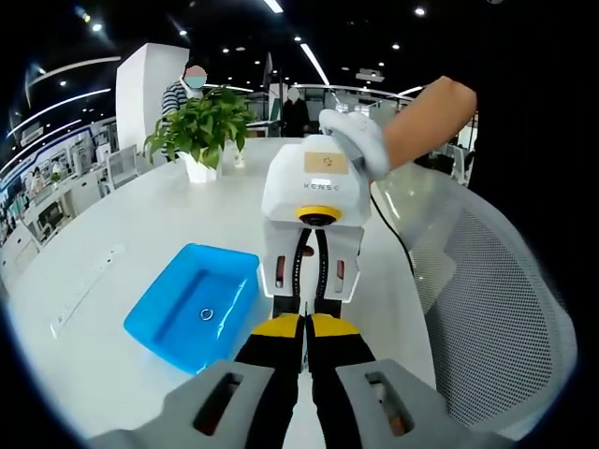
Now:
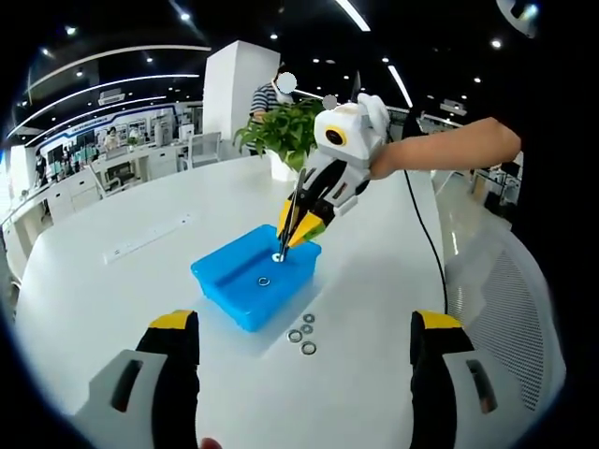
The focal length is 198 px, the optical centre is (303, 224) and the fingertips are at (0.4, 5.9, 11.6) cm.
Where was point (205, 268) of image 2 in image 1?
[139, 321]
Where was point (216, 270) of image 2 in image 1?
[152, 318]
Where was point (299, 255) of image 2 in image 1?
[236, 270]
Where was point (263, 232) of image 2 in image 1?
[188, 254]
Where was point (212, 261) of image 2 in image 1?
[144, 308]
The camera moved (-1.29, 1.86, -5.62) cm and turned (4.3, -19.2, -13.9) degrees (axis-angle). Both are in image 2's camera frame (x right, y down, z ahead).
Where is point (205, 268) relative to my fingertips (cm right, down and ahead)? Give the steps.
In image 1: (139, 321)
Lens distortion: too large to triangulate
Estimated depth ≈ 26.0 cm
Right of the camera ≈ -14.3 cm
Down from the camera ≈ 6.5 cm
From the fingertips = (right, down, depth) - fingertips = (-14.3, 6.5, 26.0) - (0.4, 5.9, 11.6) = (-14.7, 0.6, 14.4) cm
Between the fingers? no
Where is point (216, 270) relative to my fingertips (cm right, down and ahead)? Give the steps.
In image 1: (152, 318)
Lens distortion: too large to triangulate
Estimated depth ≈ 27.9 cm
Right of the camera ≈ -13.3 cm
Down from the camera ≈ 7.1 cm
From the fingertips = (right, down, depth) - fingertips = (-13.3, 7.1, 27.9) - (0.4, 5.9, 11.6) = (-13.7, 1.2, 16.3) cm
Between the fingers? no
